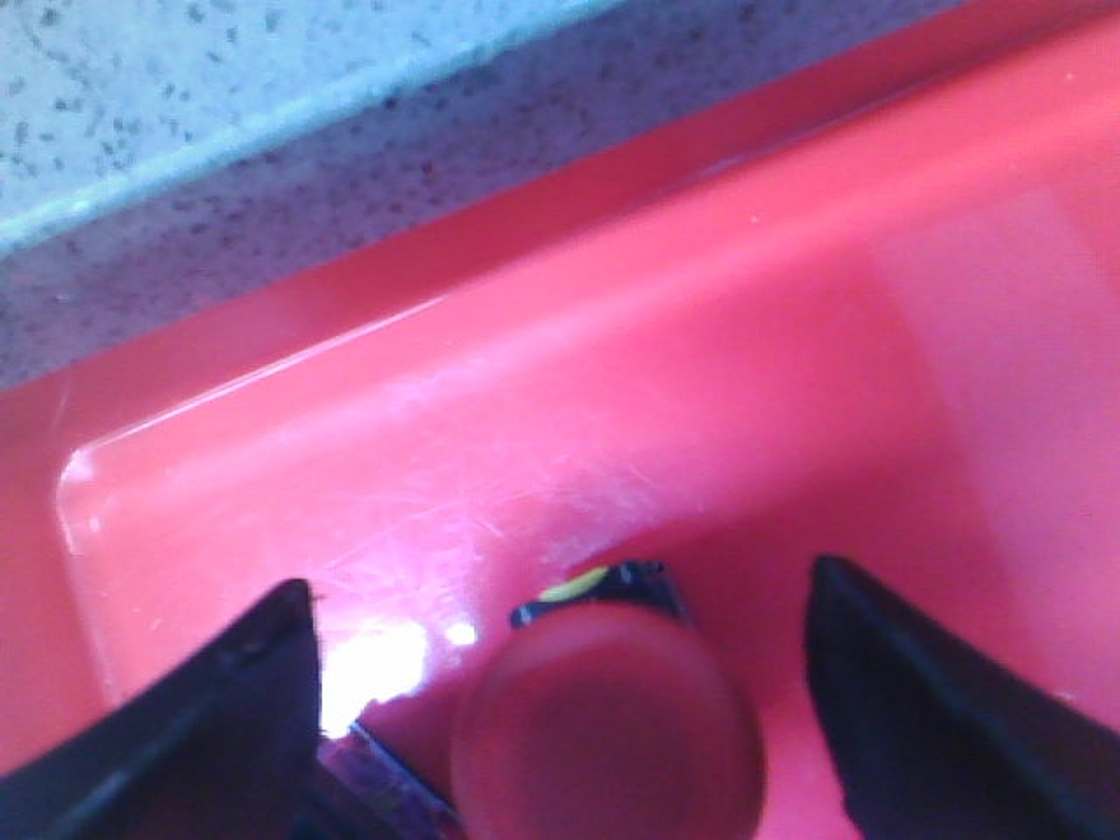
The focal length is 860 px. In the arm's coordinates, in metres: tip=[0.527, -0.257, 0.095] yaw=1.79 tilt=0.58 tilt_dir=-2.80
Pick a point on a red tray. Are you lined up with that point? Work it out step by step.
Red tray: pixel (837, 340)
Where the gripper would land: (576, 636)
Error right in the picture ≈ 0.051 m
Error up in the picture ≈ 0.056 m
Picture right, in the arm's axes = (cos(yaw), sin(yaw)) = (cos(1.79), sin(1.79)) = (-0.217, 0.976)
Picture up, in the arm's axes = (-sin(yaw), cos(yaw)) = (-0.976, -0.217)
Move = error right × picture right + error up × picture up = 0.051 × (-0.217, 0.976) + 0.056 × (-0.976, -0.217) = (-0.066, 0.038) m
Goal = tip + move = (0.527, -0.257) + (-0.066, 0.038) = (0.461, -0.219) m
Distance to move = √((-0.066)² + 0.038²) = 0.076 m
Lined up (within 0.02 m)? 0.076 ≥ 0.02, so no
